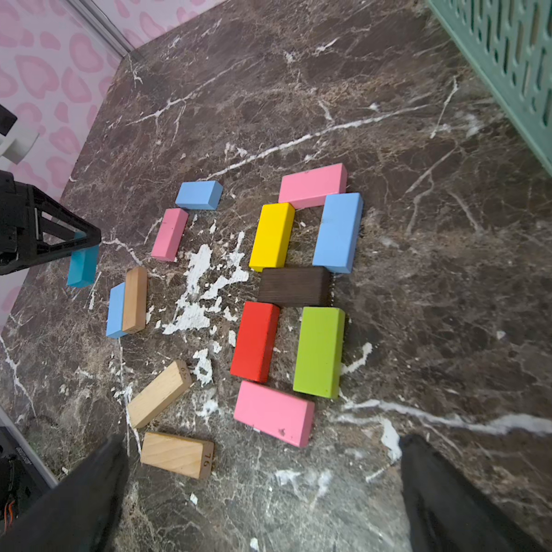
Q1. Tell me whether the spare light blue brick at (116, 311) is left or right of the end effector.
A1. left

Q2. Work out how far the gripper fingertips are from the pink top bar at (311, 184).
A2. 23.0 centimetres

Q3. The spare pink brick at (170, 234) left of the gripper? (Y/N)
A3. Y

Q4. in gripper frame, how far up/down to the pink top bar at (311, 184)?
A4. up 3.3 centimetres

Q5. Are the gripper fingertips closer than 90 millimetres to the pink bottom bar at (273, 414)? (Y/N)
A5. N

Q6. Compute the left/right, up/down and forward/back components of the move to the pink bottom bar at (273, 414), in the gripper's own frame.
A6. right 0.8 centimetres / down 10.1 centimetres / forward 10.2 centimetres

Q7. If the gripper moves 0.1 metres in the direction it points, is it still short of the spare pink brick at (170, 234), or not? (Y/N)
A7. Y

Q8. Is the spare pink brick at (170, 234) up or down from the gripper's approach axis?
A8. down

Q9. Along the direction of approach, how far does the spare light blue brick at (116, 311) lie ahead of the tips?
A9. 25.9 centimetres

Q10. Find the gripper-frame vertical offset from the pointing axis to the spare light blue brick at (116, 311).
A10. down 11.7 centimetres

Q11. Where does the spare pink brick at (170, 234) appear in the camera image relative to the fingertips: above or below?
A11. above

